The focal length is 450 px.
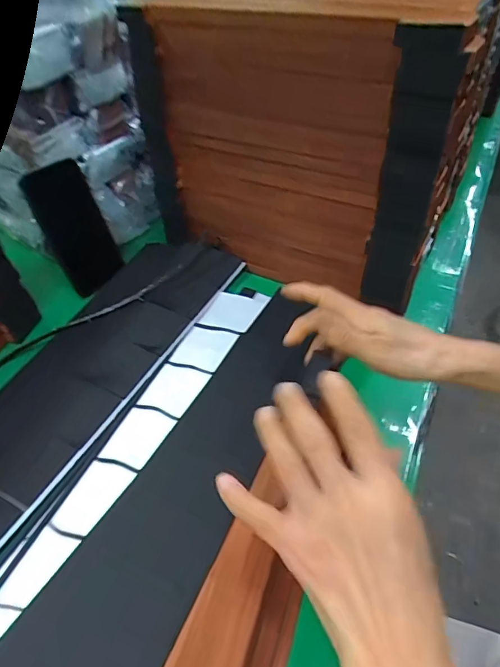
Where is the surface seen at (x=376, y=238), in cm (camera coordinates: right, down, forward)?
(13.5, -10.1, 47.7)

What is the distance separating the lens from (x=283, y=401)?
10.47 inches

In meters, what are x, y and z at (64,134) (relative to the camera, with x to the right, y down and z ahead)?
(-0.229, -0.245, 0.554)

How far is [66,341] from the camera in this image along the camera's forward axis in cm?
51.4

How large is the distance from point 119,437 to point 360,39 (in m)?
0.41

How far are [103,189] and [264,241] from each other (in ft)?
0.78

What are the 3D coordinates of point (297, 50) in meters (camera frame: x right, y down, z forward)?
(0.044, -0.260, 0.413)

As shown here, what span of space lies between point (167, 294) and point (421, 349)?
0.33 metres

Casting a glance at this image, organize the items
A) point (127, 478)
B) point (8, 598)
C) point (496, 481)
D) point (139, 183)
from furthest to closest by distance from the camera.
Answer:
point (496, 481), point (139, 183), point (127, 478), point (8, 598)

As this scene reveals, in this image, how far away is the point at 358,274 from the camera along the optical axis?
518 mm

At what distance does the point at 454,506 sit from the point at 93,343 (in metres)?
0.97

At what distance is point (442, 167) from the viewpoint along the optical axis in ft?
1.37

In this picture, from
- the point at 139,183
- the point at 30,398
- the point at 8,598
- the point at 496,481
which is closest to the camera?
the point at 8,598

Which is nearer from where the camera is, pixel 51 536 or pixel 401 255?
pixel 51 536

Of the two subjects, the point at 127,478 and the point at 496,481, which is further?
the point at 496,481

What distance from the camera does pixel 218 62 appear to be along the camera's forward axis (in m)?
0.49

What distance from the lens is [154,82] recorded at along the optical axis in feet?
1.63

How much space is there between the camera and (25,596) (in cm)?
33.4

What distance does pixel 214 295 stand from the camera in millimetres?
571

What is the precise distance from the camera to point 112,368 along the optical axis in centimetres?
49.0

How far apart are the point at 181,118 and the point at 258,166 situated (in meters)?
0.11

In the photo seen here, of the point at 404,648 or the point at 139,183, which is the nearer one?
the point at 404,648

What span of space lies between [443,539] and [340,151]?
957mm
